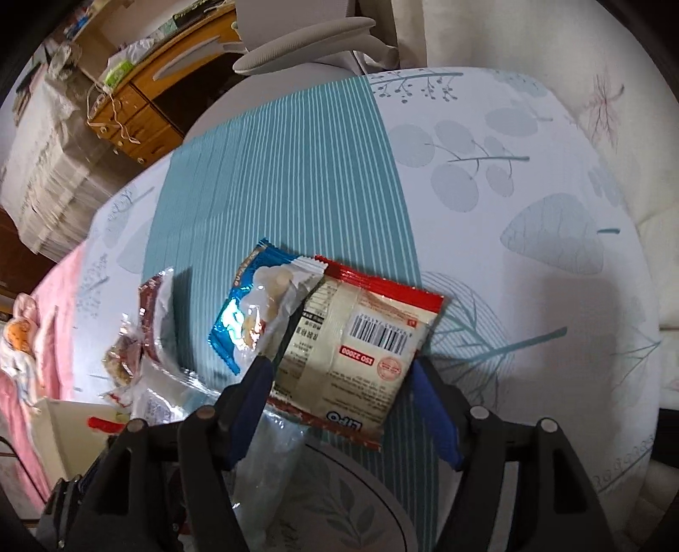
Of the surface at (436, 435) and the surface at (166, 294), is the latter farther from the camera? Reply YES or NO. YES
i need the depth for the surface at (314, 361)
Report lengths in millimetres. 121 millimeters
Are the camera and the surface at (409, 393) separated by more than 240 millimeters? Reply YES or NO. NO
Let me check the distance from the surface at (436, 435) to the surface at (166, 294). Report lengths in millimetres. 186 millimeters
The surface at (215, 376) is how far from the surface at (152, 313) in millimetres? 70 millimeters
